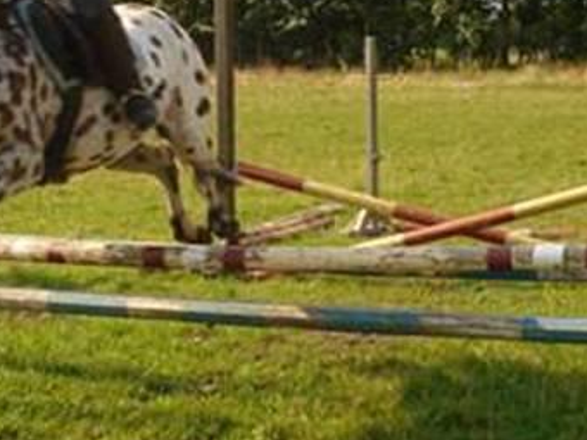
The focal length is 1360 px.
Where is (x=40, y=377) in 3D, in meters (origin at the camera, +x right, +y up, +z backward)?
(-1.26, -0.78, -6.76)

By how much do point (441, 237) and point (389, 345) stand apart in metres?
1.03

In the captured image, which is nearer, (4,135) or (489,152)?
(4,135)

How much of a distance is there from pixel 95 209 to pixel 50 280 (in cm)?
382

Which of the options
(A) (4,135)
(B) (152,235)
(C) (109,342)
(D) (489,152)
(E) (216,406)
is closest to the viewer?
(A) (4,135)

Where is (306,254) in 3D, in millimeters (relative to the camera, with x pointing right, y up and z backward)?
(50, -133, -5266)

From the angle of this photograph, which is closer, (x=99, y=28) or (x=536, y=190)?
(x=99, y=28)

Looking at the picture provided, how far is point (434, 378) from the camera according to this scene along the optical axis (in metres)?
6.62

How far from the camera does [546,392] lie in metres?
6.33

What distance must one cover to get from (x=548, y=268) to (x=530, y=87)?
2850 cm

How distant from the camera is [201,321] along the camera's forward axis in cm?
585

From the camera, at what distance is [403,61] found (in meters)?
47.2

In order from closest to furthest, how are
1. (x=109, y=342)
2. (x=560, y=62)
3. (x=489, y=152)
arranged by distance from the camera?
(x=109, y=342)
(x=489, y=152)
(x=560, y=62)

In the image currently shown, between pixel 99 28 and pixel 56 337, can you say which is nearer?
pixel 99 28

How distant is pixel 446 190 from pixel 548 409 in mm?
7979

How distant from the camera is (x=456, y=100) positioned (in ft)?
93.8

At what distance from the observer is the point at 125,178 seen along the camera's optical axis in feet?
52.6

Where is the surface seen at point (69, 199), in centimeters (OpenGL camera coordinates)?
(-234, 22, -1417)

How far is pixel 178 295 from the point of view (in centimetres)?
879

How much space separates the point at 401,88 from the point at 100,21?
2821 cm

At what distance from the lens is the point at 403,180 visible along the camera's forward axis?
15.0m

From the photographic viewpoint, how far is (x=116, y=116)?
5.77 meters

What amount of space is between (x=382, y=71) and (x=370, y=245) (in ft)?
125
